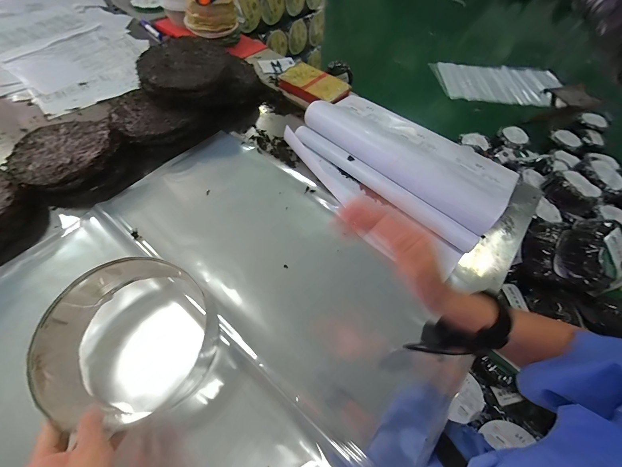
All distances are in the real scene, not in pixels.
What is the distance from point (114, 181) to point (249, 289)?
1.297 ft

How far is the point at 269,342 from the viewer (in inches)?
17.31

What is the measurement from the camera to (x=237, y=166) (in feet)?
2.143

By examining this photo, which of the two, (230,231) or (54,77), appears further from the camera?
(54,77)

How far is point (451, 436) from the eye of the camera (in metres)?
0.433

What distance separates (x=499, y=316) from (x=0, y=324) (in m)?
0.726

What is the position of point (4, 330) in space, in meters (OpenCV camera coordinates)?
(-0.493, 0.155, 0.430)

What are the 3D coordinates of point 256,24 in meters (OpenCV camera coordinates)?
(-0.260, -0.995, 1.276)

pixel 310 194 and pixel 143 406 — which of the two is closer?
pixel 143 406

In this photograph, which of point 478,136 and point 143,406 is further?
point 478,136

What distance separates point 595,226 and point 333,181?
84.3 centimetres

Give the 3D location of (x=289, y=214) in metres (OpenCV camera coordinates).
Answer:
(-0.048, -0.041, 0.586)

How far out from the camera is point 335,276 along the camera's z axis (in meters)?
0.536

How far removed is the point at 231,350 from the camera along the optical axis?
0.419 meters

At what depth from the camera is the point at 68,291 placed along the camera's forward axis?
35.1cm

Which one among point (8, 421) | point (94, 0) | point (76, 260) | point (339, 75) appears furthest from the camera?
point (339, 75)

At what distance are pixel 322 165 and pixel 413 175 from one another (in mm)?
220

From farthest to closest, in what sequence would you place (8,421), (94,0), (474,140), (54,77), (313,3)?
(474,140) → (313,3) → (94,0) → (54,77) → (8,421)

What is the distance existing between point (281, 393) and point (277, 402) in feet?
0.040

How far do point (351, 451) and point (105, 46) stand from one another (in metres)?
1.259

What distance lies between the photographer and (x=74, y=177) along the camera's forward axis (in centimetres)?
51.7

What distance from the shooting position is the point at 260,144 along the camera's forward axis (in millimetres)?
707

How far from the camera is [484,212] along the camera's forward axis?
53.3 centimetres
